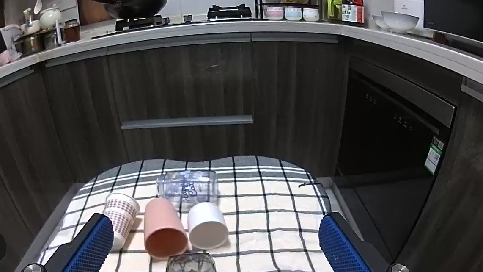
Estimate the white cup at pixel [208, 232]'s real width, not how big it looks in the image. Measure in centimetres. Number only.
6.2

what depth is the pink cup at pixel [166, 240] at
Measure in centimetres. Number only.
42.9

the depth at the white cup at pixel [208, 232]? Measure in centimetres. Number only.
41.8

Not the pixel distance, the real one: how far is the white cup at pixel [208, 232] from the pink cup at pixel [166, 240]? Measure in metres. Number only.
0.078

